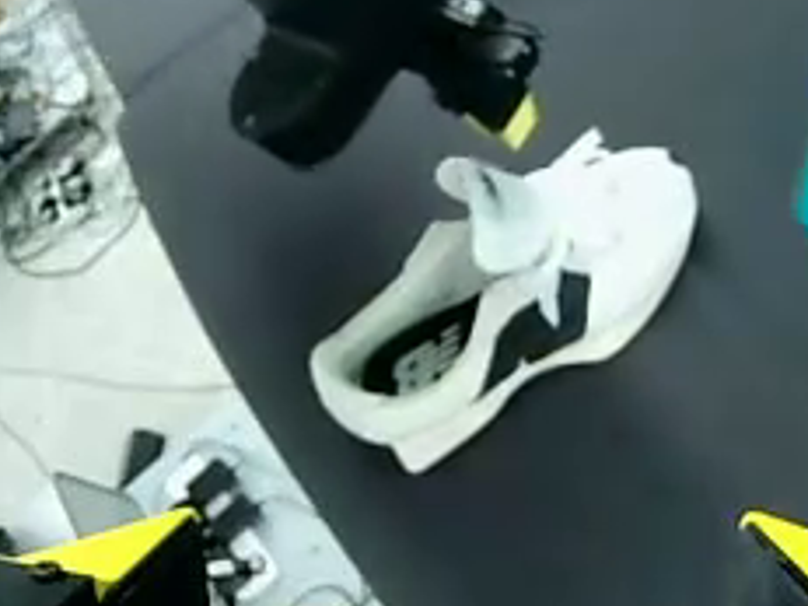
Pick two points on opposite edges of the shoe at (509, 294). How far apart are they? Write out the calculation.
True size ≈ 25.0 cm
Endpoints: (397, 457), (608, 152)
Size in the image = √((608 − 397)² + (457 − 152)²) = 371 px
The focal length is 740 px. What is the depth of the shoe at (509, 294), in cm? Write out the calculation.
Distance from the camera = focal length × true size / size in the image = 740 × 25.0 / 371 = 49.9 cm
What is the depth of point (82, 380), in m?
1.54
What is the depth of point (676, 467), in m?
0.47
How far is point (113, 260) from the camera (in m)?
1.67
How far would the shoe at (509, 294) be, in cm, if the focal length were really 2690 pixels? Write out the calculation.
Distance from the camera = focal length × true size / size in the image = 2690 × 25.0 / 371 = 181.3 cm
